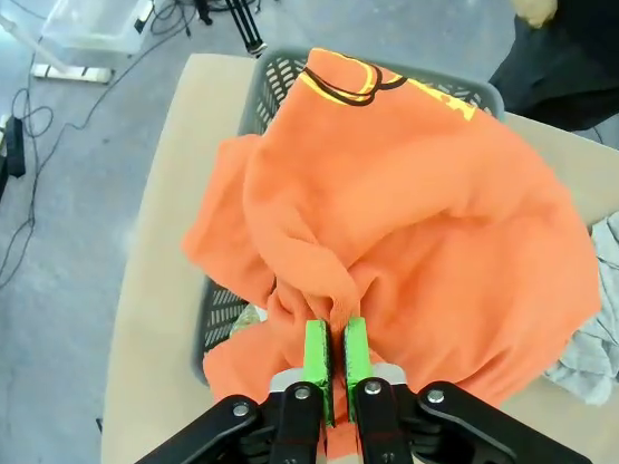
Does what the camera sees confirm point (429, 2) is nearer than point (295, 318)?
No

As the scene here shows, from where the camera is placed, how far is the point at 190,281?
0.455 m

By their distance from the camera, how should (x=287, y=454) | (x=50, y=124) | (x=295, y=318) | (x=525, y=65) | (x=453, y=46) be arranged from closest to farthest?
(x=287, y=454) < (x=295, y=318) < (x=525, y=65) < (x=453, y=46) < (x=50, y=124)

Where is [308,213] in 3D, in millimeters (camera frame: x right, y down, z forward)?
(0, -8, 170)

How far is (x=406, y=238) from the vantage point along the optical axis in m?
0.181

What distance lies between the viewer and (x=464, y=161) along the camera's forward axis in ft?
0.570

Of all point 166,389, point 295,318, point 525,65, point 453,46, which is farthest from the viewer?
point 453,46

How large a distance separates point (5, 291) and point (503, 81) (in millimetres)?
2022

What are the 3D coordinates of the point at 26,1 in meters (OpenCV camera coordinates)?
(-1.583, -1.261, 1.576)

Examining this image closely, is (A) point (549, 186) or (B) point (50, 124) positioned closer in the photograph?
(A) point (549, 186)

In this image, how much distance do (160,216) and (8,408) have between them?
1726mm

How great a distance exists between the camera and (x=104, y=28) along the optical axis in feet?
4.849

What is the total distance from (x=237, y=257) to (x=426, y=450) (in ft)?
0.427

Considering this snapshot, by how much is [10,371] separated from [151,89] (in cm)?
138.3

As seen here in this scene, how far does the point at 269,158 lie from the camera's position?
0.166 meters

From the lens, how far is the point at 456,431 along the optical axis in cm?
9.0

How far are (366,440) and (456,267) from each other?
0.114m

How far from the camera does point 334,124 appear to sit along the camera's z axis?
0.560 feet

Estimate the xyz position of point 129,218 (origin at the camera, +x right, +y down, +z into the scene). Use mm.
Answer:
(-660, -49, 1389)

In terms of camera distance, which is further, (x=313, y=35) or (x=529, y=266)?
(x=313, y=35)

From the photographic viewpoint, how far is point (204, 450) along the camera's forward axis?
8.7 centimetres

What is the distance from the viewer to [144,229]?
0.466m

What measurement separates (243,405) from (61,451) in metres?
1.843
